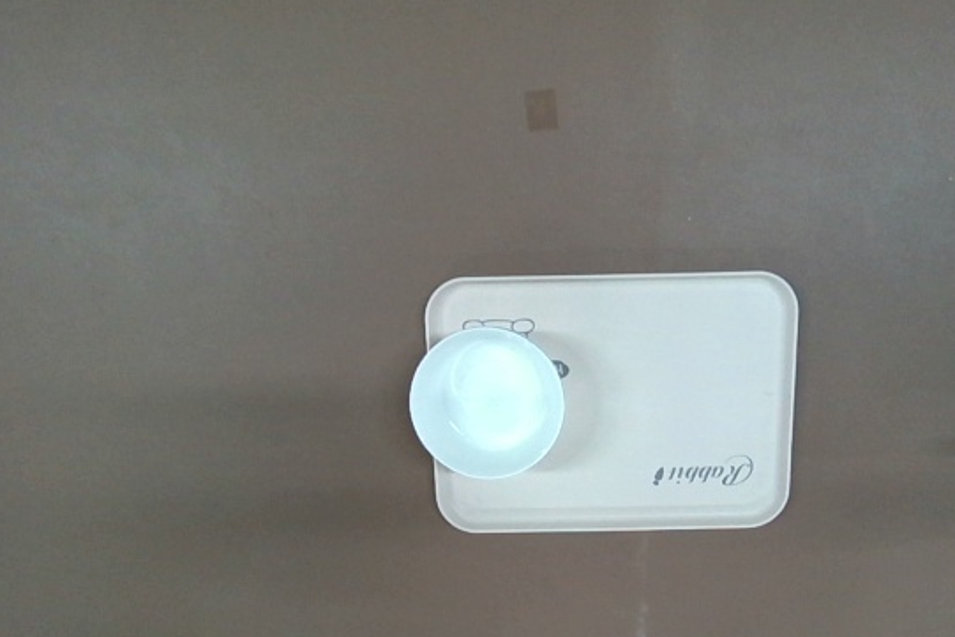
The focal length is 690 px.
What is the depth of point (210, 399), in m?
0.588
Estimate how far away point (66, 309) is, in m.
0.573
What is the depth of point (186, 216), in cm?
55.6
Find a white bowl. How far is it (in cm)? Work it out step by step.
Location: (486, 392)
Opposite edges: (410, 403), (563, 403)
Size in the image = 563 - 410 = 153 px
Real size ≈ 12.0 cm
Distance from the camera = focal length · real size / size in the image = 690 · 12.0 / 153 = 54.1 cm
